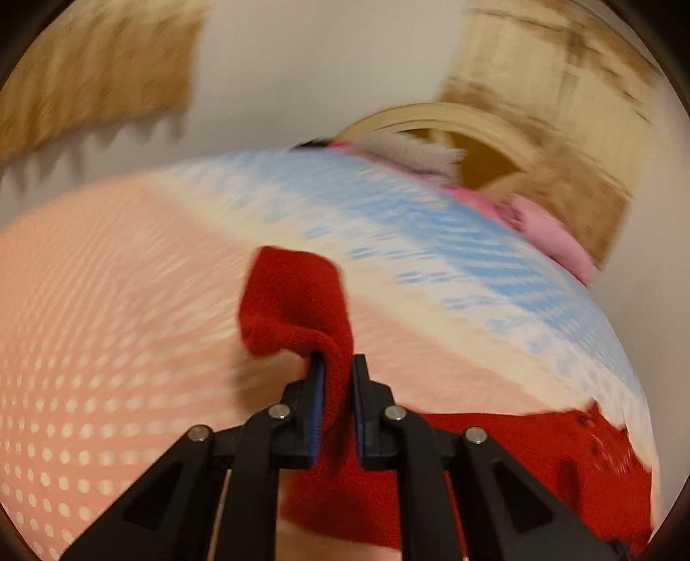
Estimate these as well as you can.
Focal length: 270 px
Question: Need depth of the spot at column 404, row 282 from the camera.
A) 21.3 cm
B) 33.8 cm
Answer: B) 33.8 cm

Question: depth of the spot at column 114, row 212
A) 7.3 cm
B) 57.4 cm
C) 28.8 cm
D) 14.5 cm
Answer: C) 28.8 cm

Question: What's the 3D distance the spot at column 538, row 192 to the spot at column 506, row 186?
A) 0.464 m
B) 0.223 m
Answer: B) 0.223 m

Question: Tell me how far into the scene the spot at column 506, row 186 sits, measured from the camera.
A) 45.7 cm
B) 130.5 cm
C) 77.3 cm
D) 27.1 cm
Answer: B) 130.5 cm

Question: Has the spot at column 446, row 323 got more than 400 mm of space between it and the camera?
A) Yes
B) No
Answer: B) No

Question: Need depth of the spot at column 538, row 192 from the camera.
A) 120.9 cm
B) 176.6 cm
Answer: A) 120.9 cm

